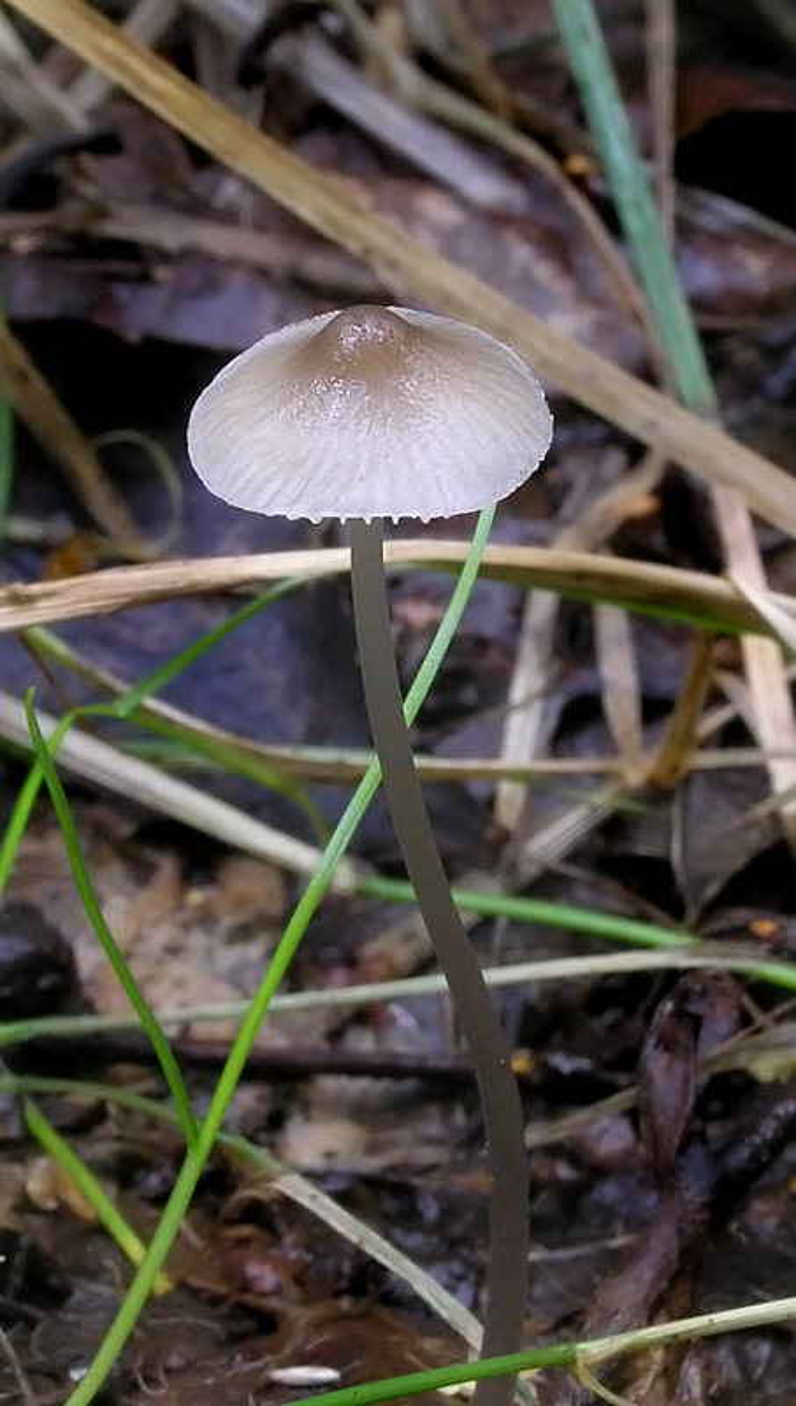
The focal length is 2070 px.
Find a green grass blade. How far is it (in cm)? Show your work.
Position in the image: (106, 932)
Edge pixels: (25, 700), (194, 1143)
Apparent span = √((194 − 25)² + (1143 − 700)²) = 474 px
Physical span ≈ 2.8 cm
Depth = focal length × physical span ÷ apparent span = 2070 × 2.8 ÷ 474 = 12.2 cm
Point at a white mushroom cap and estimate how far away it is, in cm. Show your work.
Position in the image: (371, 419)
Edge pixels: (188, 429), (547, 408)
Apparent span = √((547 − 188)² + (429 − 408)²) = 360 px
Physical span ≈ 1.8 cm
Depth = focal length × physical span ÷ apparent span = 2070 × 1.8 ÷ 360 = 10.3 cm
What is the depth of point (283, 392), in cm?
10.8
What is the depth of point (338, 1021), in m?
0.156
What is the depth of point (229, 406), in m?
0.109
